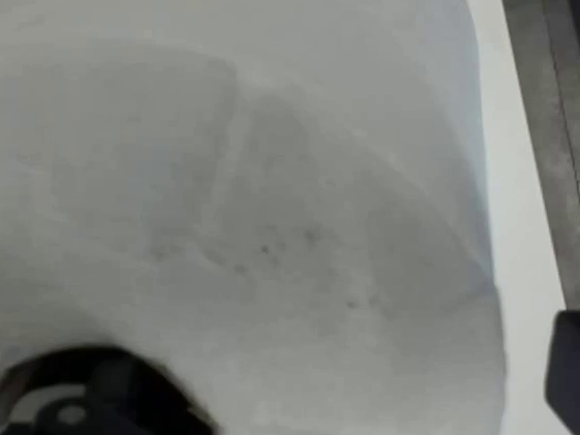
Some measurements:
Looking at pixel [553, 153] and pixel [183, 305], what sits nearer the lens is pixel [183, 305].
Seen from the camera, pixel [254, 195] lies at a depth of 13 cm.
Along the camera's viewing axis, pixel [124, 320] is 14 cm out.
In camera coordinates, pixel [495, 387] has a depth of 14 cm.
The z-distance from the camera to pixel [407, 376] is 14 cm.
